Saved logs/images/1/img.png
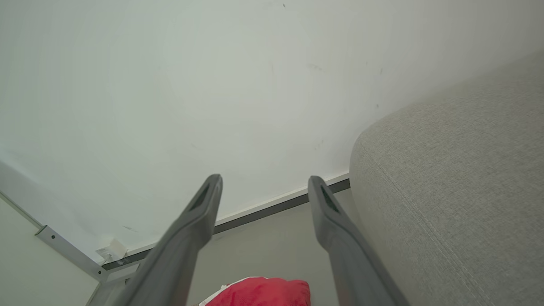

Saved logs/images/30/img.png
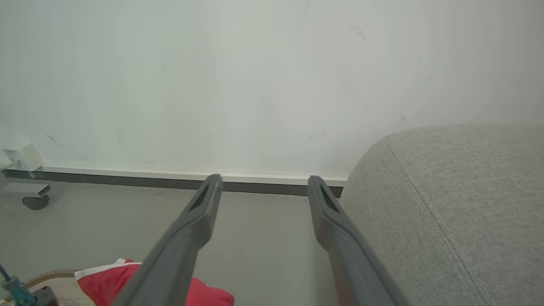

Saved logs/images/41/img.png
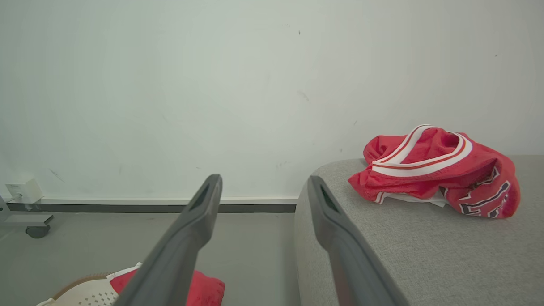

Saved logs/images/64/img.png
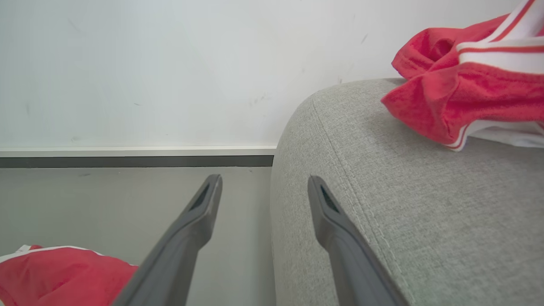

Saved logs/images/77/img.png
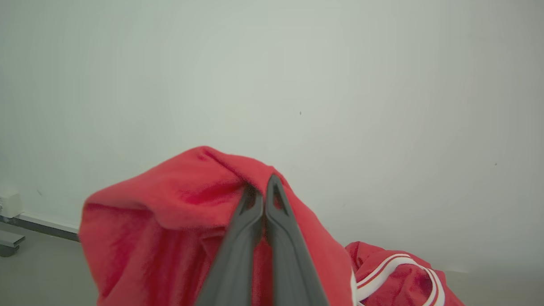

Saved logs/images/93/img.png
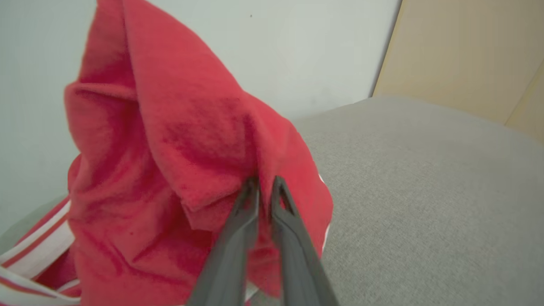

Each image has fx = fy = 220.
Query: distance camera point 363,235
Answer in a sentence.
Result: That's 19.8 centimeters.
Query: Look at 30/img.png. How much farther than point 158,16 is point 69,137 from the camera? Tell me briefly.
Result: Just about 19.3 centimeters.
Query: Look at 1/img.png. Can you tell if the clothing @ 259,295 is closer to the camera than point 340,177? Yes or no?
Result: Yes.
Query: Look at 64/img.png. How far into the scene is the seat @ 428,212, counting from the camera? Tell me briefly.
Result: 11.7 centimeters from the camera.
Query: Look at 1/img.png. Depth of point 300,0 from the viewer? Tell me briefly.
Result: About 53.1 centimeters from the camera.
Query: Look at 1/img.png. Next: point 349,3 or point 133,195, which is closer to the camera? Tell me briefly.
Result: point 349,3
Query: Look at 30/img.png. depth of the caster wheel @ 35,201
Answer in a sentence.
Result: I'd estimate 62.0 centimeters.
